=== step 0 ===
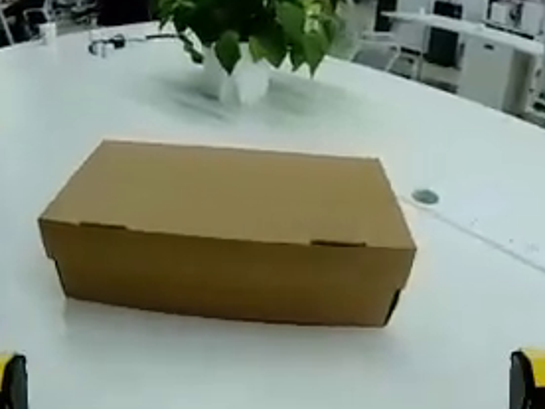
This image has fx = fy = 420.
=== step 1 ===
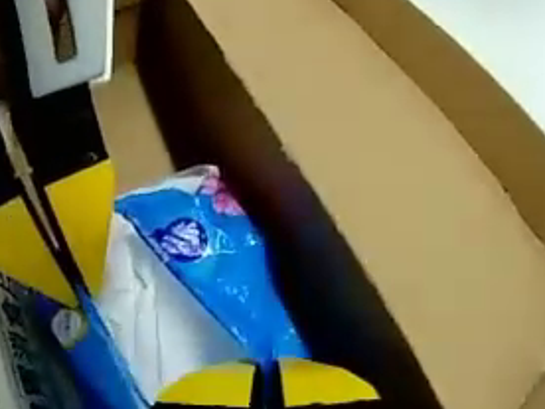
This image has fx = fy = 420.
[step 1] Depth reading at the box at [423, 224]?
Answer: Somewhere near 5.4 in.
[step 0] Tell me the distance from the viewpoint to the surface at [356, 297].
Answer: Approximately 12.9 in.
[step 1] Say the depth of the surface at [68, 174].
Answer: Its depth is about 4.1 in.
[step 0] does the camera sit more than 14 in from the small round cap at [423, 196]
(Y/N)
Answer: Y
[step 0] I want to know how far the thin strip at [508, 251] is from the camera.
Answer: About 17.6 in.
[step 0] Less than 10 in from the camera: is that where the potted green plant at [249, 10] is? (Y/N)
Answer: N
